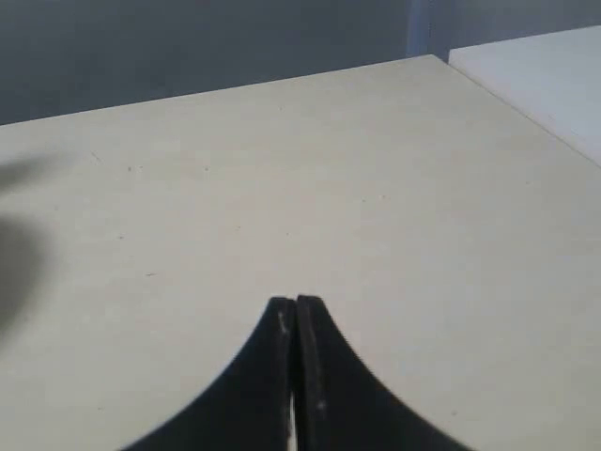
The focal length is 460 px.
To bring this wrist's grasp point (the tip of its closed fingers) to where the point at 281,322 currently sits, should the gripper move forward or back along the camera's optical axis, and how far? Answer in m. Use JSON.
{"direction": "back", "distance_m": 0.021}

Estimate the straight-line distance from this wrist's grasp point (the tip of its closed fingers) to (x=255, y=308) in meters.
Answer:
0.22

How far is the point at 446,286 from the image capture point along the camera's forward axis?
334mm

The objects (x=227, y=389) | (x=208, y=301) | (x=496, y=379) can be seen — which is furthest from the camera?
(x=208, y=301)

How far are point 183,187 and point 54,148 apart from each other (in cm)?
19.7

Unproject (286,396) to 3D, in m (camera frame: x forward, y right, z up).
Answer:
(0.074, -0.002, -0.031)

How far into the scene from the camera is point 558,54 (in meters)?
0.64

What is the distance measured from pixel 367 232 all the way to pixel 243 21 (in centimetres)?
53.2

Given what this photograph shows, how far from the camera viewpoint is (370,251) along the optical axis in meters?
0.37

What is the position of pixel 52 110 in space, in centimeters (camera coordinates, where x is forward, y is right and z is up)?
(76.4, -40.3, 15.4)

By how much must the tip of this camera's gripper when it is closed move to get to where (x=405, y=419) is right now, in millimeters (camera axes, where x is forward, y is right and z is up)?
(-53, 16, 1)

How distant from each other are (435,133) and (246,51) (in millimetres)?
427

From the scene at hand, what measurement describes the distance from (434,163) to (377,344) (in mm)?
223

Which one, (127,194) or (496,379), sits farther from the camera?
(127,194)

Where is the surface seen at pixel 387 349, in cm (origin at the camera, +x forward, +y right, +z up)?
(29.7, 5.7, -9.3)

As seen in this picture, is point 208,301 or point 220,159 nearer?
point 208,301

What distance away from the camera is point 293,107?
23.05 inches

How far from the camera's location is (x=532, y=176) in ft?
1.41

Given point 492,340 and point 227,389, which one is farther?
point 492,340

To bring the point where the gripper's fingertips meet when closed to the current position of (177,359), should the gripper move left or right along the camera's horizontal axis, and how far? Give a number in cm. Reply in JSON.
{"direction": "left", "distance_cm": 7.9}

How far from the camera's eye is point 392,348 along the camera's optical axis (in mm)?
298

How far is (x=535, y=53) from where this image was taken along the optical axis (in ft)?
2.12

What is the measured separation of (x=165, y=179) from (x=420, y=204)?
254mm

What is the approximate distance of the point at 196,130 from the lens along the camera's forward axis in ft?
1.83

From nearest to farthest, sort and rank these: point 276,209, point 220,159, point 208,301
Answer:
point 208,301 < point 276,209 < point 220,159

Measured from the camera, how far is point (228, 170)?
481 millimetres

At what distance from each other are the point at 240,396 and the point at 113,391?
257mm
